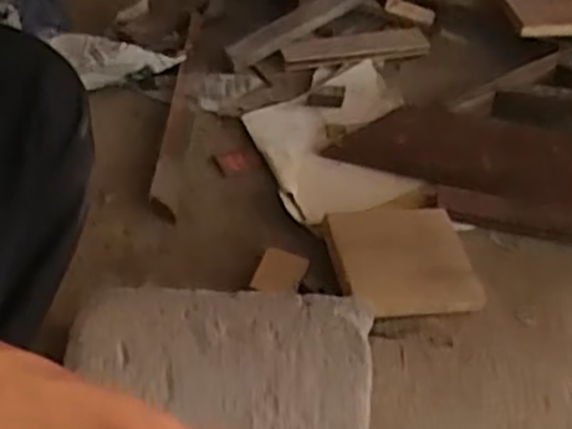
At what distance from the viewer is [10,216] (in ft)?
1.299

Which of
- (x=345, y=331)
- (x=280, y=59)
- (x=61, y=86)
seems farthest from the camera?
(x=280, y=59)

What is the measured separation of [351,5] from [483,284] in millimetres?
380

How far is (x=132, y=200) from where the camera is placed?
796 millimetres

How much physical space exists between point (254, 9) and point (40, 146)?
0.652m

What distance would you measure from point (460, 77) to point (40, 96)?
0.655 meters

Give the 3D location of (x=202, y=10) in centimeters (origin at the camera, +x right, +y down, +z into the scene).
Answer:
(-10.0, -24.2, 94.0)

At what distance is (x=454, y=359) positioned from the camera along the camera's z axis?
28.87 inches

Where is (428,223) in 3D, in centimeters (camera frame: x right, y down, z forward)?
(14.1, 0.9, 81.0)

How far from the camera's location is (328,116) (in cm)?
90.2

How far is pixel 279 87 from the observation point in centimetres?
92.8

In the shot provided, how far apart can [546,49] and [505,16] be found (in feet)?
0.197

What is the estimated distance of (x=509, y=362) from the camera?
2.421 ft

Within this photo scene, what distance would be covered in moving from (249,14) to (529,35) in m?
0.330

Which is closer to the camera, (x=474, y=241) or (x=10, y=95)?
(x=10, y=95)

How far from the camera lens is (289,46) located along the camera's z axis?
0.946 meters

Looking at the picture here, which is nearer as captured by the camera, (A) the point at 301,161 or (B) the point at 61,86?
(B) the point at 61,86

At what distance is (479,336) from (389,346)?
0.088m

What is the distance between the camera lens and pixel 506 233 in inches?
32.43

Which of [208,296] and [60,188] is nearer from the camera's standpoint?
[60,188]

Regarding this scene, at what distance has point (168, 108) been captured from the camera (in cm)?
89.1

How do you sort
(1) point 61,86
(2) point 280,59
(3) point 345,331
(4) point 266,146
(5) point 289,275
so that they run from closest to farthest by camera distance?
(1) point 61,86 < (3) point 345,331 < (5) point 289,275 < (4) point 266,146 < (2) point 280,59

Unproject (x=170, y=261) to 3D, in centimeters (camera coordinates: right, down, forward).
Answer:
(-10.9, 4.5, 74.8)
